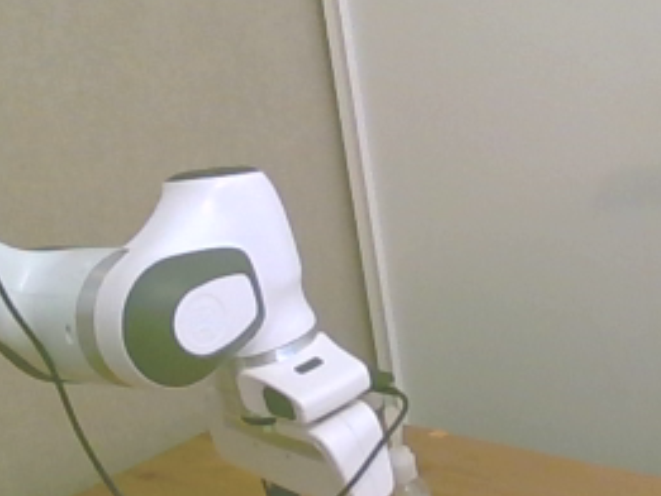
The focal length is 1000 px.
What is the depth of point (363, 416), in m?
0.712
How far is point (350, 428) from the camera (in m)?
0.703
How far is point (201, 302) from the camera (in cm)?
64.1
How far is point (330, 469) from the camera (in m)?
0.716
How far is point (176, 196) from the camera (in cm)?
68.3
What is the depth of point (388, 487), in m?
0.720
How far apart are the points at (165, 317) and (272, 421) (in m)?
0.153
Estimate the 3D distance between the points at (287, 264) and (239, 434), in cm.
17.1
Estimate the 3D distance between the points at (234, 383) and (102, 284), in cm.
13.1
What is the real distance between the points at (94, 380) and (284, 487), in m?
0.200
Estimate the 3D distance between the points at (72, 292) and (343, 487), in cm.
22.9
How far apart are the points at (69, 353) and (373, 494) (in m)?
0.230
